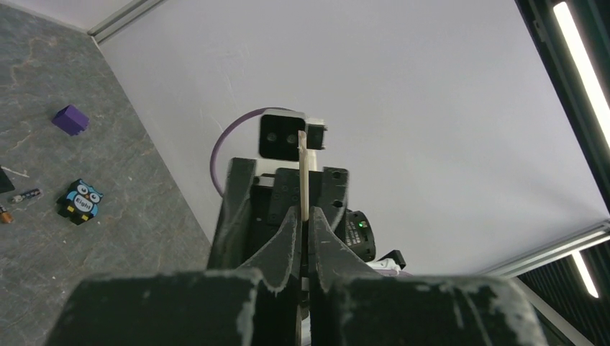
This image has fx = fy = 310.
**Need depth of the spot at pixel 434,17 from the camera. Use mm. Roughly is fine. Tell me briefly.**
About 728mm from the camera.

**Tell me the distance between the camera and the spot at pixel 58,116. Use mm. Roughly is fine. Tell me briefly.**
The depth is 546mm.

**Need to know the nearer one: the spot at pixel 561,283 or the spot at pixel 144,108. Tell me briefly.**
The closer one is the spot at pixel 144,108.

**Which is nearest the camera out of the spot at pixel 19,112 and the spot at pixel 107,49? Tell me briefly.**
The spot at pixel 19,112 is nearer the lens.

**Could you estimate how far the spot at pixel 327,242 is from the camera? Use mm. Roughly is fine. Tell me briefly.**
It's about 99mm away.

